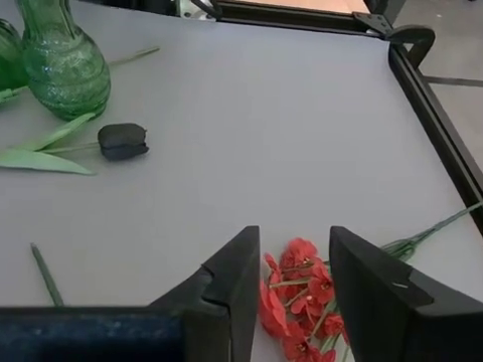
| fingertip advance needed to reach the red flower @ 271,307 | 3.8 inches |
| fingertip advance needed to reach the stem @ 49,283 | 4.5 inches |
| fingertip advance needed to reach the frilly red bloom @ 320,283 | 4.8 inches |
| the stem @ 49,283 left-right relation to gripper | left |
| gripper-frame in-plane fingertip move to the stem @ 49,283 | 7.1 inches left / 4.2 inches down |
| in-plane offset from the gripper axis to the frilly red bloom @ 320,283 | 1.3 inches right / 4.4 inches down |
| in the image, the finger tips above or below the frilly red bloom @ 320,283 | above |
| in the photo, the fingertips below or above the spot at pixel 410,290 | above |
